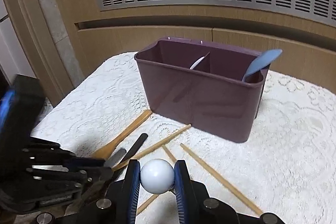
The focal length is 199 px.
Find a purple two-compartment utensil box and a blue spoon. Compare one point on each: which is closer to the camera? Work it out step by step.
Purple two-compartment utensil box: at (200, 98), depth ≈ 25.6 cm
Blue spoon: at (262, 62), depth ≈ 21.3 cm
Comparison: 21.3 < 25.6
Answer: blue spoon
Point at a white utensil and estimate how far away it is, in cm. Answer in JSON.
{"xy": [198, 62], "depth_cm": 27.8}
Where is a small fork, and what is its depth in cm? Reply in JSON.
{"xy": [136, 145], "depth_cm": 30.0}
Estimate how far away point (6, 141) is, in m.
0.113
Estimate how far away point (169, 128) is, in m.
0.314
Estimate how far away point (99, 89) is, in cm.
43.7
